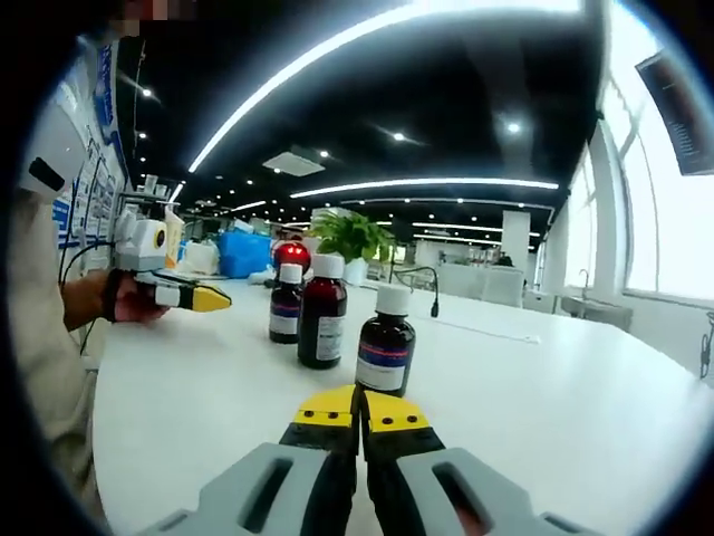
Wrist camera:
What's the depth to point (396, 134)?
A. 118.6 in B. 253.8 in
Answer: A
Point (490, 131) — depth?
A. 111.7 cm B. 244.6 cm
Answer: B
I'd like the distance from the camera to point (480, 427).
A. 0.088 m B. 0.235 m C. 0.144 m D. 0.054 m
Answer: C
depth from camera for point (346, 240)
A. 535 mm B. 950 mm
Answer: B
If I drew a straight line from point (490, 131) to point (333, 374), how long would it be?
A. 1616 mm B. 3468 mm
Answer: B
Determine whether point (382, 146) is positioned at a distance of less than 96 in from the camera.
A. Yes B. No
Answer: B
